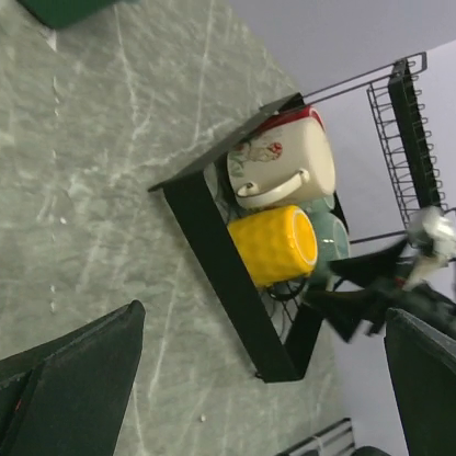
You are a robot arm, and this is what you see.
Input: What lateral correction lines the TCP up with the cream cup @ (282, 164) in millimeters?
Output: right 4
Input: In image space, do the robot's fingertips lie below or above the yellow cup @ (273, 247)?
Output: below
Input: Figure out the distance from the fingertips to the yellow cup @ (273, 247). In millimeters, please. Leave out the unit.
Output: 338
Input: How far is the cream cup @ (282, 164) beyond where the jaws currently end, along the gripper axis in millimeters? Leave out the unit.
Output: 339
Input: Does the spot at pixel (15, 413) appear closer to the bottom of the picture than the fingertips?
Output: yes
